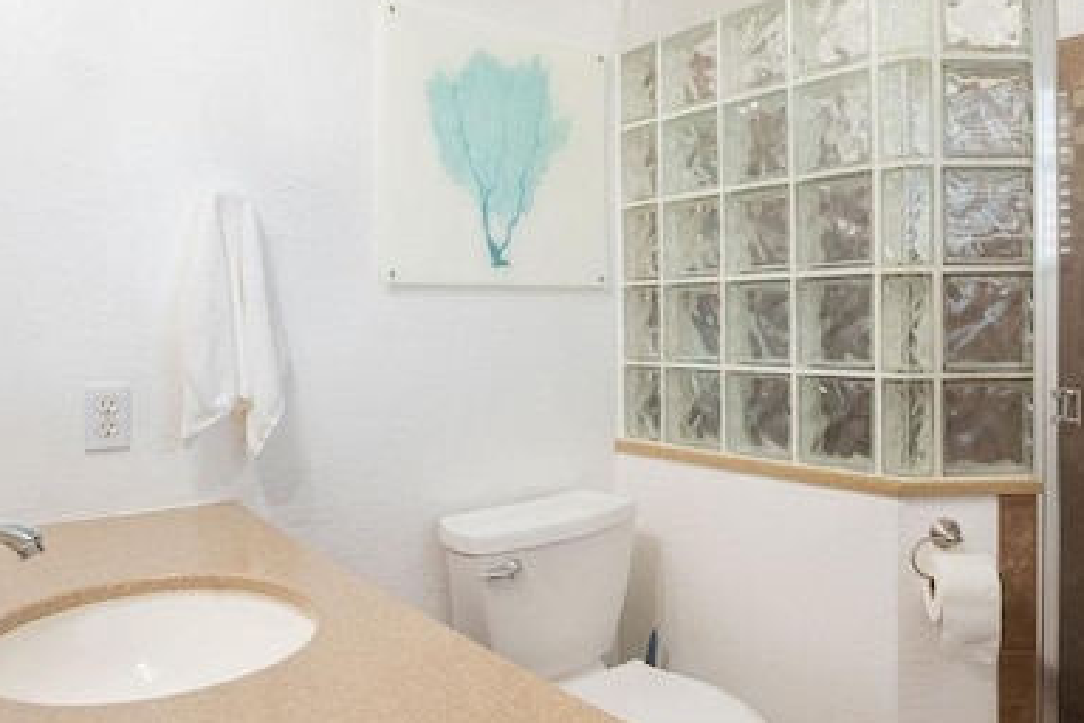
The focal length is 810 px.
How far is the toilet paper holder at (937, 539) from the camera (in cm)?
152.3
